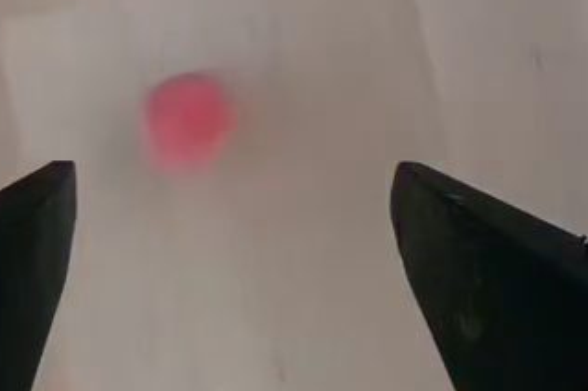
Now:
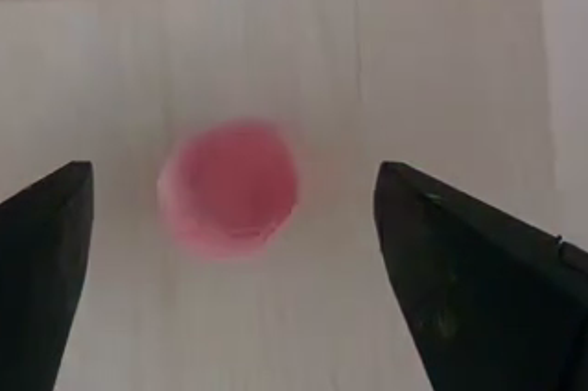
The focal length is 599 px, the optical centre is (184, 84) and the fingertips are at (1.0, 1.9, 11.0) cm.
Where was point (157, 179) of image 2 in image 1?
[139, 125]
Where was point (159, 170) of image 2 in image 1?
[140, 119]
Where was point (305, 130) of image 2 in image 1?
[238, 78]
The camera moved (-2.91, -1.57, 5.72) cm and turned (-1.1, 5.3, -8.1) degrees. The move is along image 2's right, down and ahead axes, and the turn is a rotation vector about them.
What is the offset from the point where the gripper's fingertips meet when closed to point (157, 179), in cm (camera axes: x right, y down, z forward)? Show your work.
Match in image 1: (139, 125)
Lens distortion: small
Without the rotation = (139, 125) rotated by (1.1, -5.3, 8.1) degrees = (78, 103)
Parallax in x = 78 - 157 = -79 px
Pixels from centre = 78 - 184 = -106 px
Depth = (focal length * move right - pixels from centre * move ahead) / parallax = (599 * (-2.91) - (-106) * 5.72) / (-79) = (-1743.09 - (-606.32)) / (-79) = -1136.77 / (-79) = 14.4 cm
Right of the camera = (x - centre x) * depth / focal length = (157 - 184) * 14.4 / 599 = -0.6 cm
Down from the camera = (y - centre y) * depth / focal length = (179 - 84) * 14.4 / 599 = 2.3 cm
Offset = (right, down, depth) - fingertips = (-0.6, 2.3, 14.4) - (1.0, 1.9, 11.0) = (-1.6, 0.4, 3.4) cm
Would closing now pinch that exact spot? no
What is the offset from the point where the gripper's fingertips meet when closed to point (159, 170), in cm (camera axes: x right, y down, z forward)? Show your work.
Match in image 1: (140, 119)
Lens distortion: small
Without the rotation = (140, 119) rotated by (1.1, -5.3, 8.1) degrees = (80, 97)
Parallax in x = 80 - 159 = -79 px
Pixels from centre = 80 - 184 = -104 px
Depth = (focal length * move right - pixels from centre * move ahead) / parallax = (599 * (-2.91) - (-104) * 5.72) / (-79) = (-1743.09 - (-594.88)) / (-79) = -1148.21 / (-79) = 14.5 cm
Right of the camera = (x - centre x) * depth / focal length = (159 - 184) * 14.5 / 599 = -0.6 cm
Down from the camera = (y - centre y) * depth / focal length = (170 - 84) * 14.5 / 599 = 2.1 cm
Offset = (right, down, depth) - fingertips = (-0.6, 2.1, 14.5) - (1.0, 1.9, 11.0) = (-1.6, 0.2, 3.5) cm
Would closing now pinch that exact spot? no
